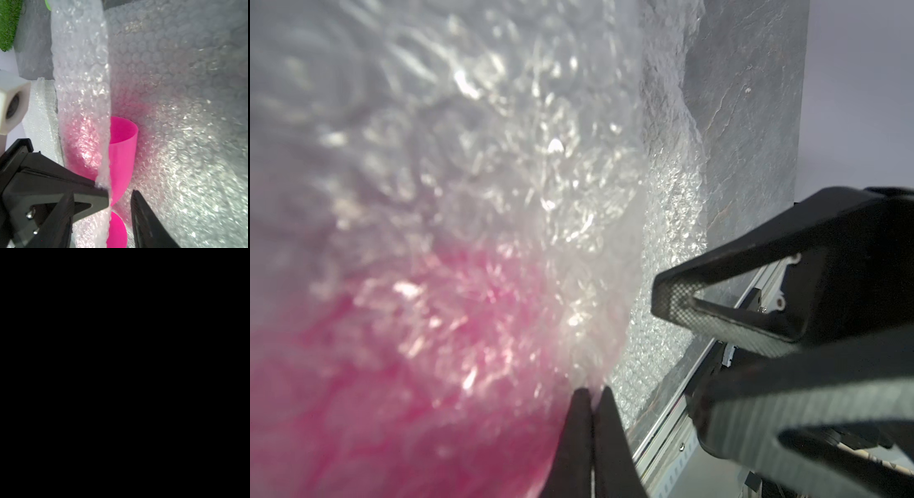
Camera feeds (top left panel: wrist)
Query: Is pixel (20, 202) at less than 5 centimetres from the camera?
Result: no
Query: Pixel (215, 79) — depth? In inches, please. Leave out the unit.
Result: 4.8
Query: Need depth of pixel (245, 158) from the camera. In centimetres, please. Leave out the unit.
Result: 12.1
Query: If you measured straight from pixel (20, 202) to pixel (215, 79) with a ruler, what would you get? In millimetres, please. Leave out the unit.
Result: 166
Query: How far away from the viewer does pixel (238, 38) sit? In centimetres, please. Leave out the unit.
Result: 10.9
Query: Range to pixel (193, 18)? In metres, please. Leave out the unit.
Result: 0.120
